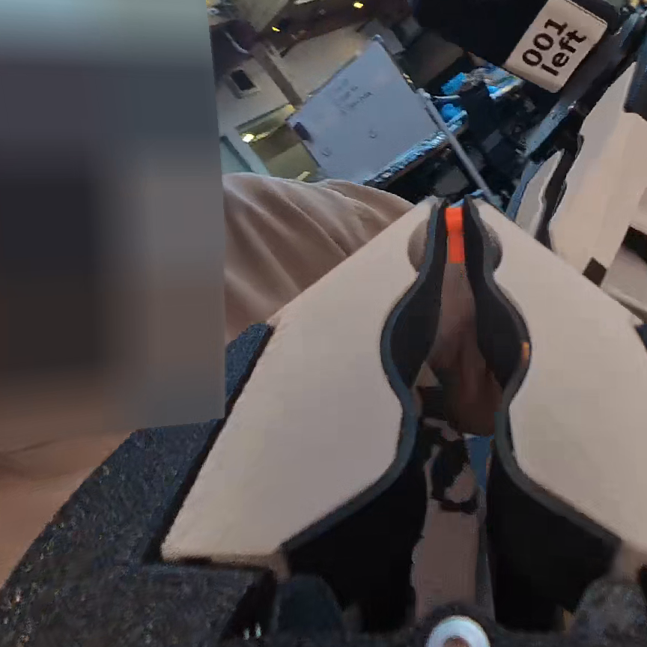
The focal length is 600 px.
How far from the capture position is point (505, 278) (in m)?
0.101

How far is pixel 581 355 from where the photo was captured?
0.083 meters

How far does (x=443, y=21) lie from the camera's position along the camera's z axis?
9.30 inches

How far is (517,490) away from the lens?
0.227ft

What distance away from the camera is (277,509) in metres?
0.073

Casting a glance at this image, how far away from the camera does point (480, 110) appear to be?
373.2 cm

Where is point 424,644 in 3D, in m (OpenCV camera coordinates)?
(0.010, 0.028, 0.055)

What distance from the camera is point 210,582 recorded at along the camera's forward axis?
6.8cm

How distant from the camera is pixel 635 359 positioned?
3.17 inches

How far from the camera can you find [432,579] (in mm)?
372
